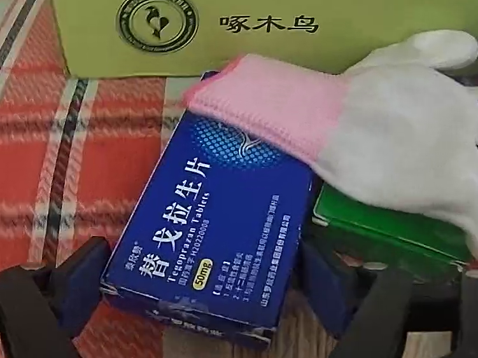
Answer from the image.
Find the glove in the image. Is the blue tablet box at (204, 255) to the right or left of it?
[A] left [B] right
[A]
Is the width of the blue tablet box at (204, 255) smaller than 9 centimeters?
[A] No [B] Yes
[B]
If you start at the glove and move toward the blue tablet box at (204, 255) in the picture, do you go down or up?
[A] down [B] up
[A]
